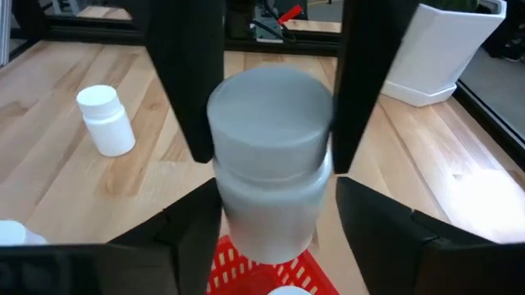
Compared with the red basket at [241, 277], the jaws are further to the right in the image.
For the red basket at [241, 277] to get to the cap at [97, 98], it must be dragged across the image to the left.
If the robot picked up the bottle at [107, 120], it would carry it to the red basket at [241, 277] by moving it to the right in the frame.
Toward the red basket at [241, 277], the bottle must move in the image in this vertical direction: down.
